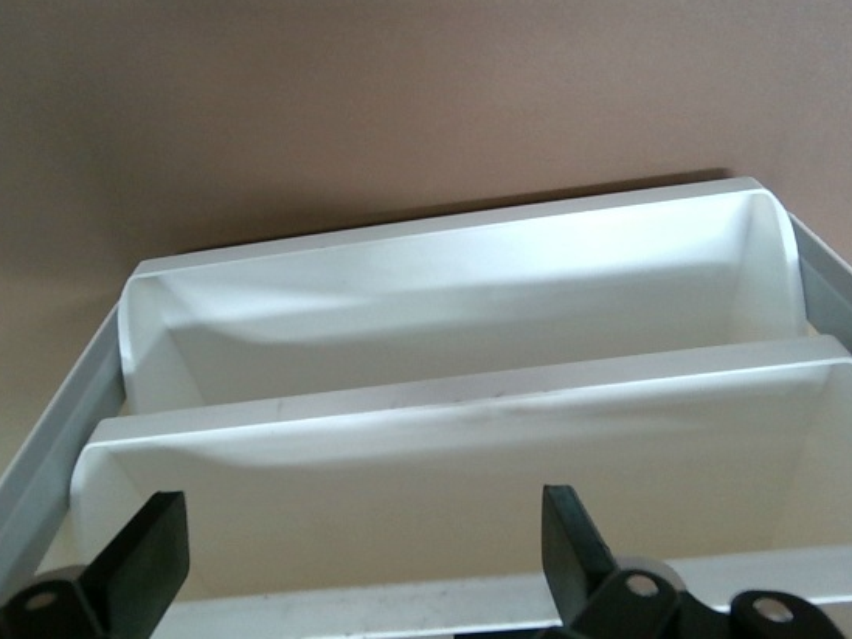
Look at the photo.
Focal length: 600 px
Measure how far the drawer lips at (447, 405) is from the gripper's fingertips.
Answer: About 4 cm
